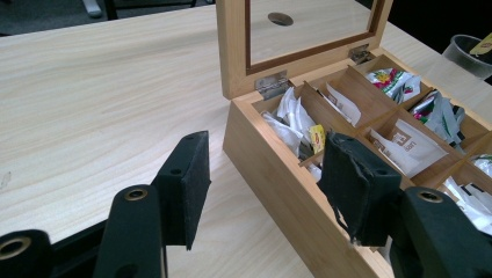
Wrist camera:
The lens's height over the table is two hundred twenty-four millimetres.
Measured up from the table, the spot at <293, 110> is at seventy-four millimetres.
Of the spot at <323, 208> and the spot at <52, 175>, the spot at <323, 208> is higher.
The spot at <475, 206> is fifty-seven millimetres above the table.
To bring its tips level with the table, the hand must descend one hundred thirty-two millimetres.
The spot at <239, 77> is eighty-eight millimetres above the table.
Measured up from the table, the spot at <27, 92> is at zero millimetres.
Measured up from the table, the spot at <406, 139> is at sixty-one millimetres.
